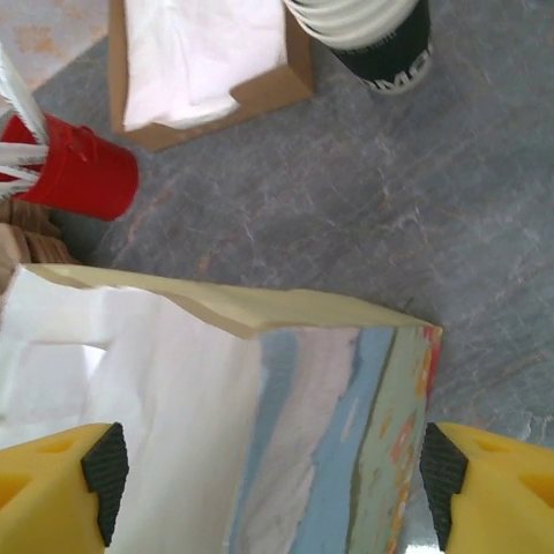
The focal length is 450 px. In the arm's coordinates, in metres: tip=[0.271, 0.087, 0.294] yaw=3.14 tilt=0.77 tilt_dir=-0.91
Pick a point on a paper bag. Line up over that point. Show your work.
Paper bag: at (308, 406)
Going straight down, the gripper lands at: (467, 363)
Error right in the picture ≈ -0.020 m
Error up in the picture ≈ -0.002 m
Picture right, in the arm's axes = (cos(yaw), sin(yaw)) = (cos(3.14), sin(3.14)) = (-1.000, 0.002)
Picture up, in the arm's axes = (-sin(yaw), cos(yaw)) = (-0.002, -1.000)
Move = error right × picture right + error up × picture up = -0.020 × (-1.000, 0.002) + (-0.002) × (-0.002, -1.000) = (0.020, 0.002) m
New position = tip + move = (0.271, 0.087) + (0.020, 0.002) = (0.291, 0.089) m
Length of the move = √(0.020² + 0.002²) = 0.02010 m
Lined up before moving (within 0.02 m)? 0.02010 ≥ 0.02, so no
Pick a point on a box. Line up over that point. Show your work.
Box: at (285, 85)
Going straight down, the gripper lands at: (467, 363)
Error right in the picture ≈ -0.131 m
Error up in the picture ≈ 0.240 m
Picture right, in the arm's axes = (cos(yaw), sin(yaw)) = (cos(3.14), sin(3.14)) = (-1.000, 0.002)
Picture up, in the arm's axes = (-sin(yaw), cos(yaw)) = (-0.002, -1.000)
Move = error right × picture right + error up × picture up = -0.131 × (-1.000, 0.002) + 0.240 × (-0.002, -1.000) = (0.131, -0.240) m
New position = tip + move = (0.271, 0.087) + (0.131, -0.240) = (0.402, -0.153) m
Length of the move = √(0.131² + (-0.240)²) = 0.273 m
Lined up before moving (within 0.02 m)? 0.273 ≥ 0.02, so no
